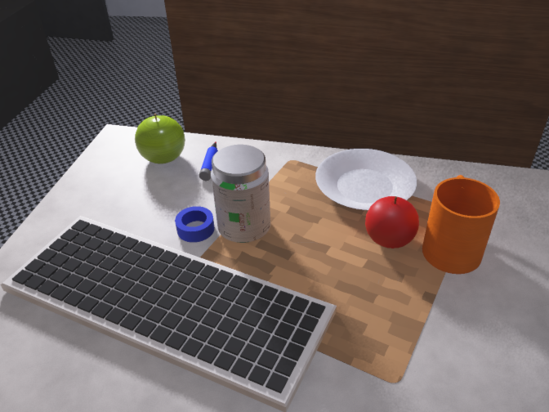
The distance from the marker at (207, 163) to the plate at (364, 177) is 23.0 cm.
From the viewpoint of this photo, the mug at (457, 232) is 58.2 cm away.
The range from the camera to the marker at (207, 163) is 77.8 cm.
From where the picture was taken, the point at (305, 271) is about 63.2 cm away.
